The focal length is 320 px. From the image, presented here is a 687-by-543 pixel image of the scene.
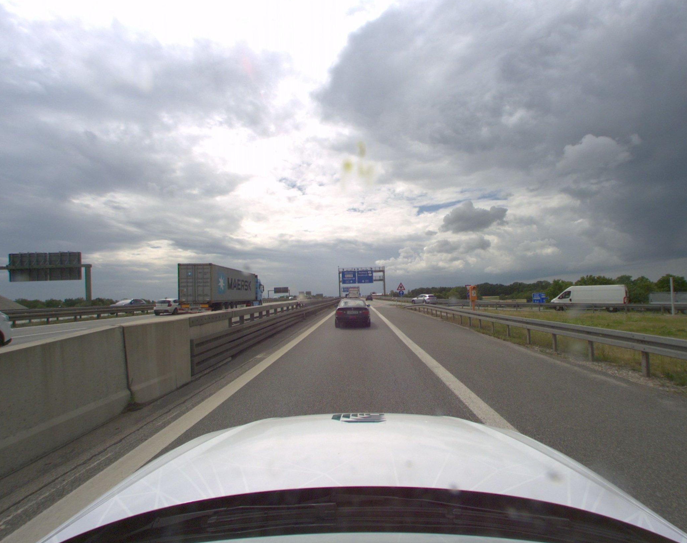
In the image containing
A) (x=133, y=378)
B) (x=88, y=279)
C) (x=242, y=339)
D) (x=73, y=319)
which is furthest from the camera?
(x=88, y=279)

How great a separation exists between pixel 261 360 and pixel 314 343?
2726mm

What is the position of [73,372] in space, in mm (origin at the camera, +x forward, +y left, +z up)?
(3637, 3009, -1119)

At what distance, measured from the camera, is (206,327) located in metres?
6.74

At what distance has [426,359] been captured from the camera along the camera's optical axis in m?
7.19

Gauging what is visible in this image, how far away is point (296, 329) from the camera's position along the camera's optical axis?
14.4 m

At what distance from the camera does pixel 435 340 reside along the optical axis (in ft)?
33.4

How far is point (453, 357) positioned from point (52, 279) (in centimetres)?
6129

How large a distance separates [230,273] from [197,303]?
582 cm

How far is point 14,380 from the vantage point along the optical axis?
10.00 ft

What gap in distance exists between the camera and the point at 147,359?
4830 mm

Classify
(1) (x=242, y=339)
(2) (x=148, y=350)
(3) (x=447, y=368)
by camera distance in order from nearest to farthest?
(2) (x=148, y=350), (3) (x=447, y=368), (1) (x=242, y=339)

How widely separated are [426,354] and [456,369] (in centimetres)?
173

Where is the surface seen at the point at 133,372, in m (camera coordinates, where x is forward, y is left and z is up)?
(4.55, 2.94, -1.41)

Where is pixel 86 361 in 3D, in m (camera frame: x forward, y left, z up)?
(3.82, 3.01, -1.05)

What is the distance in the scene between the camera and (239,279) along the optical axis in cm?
3069

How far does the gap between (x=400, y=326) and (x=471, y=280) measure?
36.6 meters

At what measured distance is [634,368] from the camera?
594cm

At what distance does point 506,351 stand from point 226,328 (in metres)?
6.99

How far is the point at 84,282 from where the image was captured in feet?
158

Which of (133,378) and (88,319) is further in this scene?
(88,319)

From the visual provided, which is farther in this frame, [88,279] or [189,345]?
[88,279]

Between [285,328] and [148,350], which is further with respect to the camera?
[285,328]
